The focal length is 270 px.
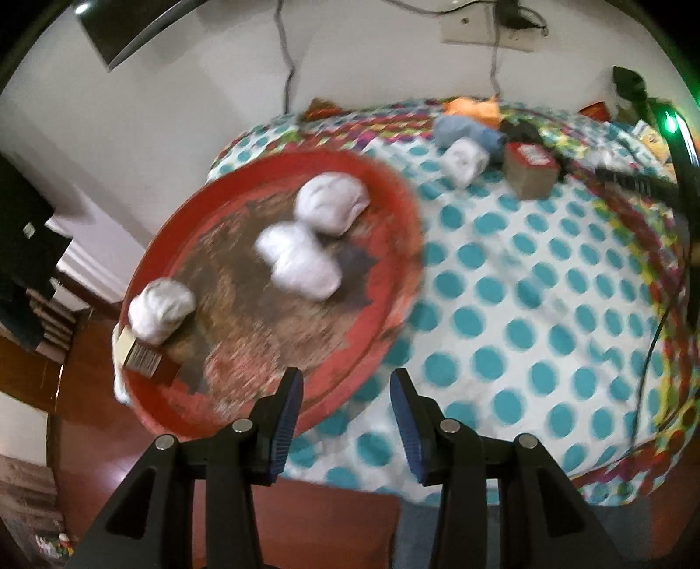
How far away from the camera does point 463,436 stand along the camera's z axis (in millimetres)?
69

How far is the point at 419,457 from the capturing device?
0.224 ft

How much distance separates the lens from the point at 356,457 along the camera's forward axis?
15.2 cm

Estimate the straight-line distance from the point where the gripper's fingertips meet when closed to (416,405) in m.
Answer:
0.050

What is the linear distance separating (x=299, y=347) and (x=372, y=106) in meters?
0.428

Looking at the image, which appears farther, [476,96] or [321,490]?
[321,490]

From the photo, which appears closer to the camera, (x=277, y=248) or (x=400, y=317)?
(x=400, y=317)

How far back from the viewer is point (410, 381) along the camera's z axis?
0.103m

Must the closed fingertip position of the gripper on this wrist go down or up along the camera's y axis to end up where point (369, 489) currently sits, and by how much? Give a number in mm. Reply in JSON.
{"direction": "down", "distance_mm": 86}

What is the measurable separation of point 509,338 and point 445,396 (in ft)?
0.203

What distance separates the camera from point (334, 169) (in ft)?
0.900

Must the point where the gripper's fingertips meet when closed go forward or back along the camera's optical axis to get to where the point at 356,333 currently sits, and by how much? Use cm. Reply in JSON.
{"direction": "forward", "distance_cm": 6.1}

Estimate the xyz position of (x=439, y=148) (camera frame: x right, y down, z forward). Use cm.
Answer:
(11.6, -18.8, 27.6)

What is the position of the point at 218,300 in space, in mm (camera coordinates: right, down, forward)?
(-125, -2, 243)

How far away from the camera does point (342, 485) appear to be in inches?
5.77

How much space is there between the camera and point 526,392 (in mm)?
141

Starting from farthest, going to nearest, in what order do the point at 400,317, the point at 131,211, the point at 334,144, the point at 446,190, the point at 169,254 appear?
1. the point at 131,211
2. the point at 334,144
3. the point at 169,254
4. the point at 446,190
5. the point at 400,317

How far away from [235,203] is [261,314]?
18.7cm

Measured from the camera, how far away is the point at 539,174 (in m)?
0.180

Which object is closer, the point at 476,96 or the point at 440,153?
the point at 440,153

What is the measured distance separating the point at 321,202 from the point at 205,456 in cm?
19.2

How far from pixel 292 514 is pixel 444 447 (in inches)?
32.89

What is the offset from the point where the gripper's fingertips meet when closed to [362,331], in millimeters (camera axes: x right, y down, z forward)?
(13, -13, 61)

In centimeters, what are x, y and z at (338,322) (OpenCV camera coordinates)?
(-0.5, 1.6, 20.0)

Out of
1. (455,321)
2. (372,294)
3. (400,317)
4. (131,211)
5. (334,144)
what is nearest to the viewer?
(400,317)

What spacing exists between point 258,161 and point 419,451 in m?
0.343

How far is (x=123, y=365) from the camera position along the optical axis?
0.158 meters
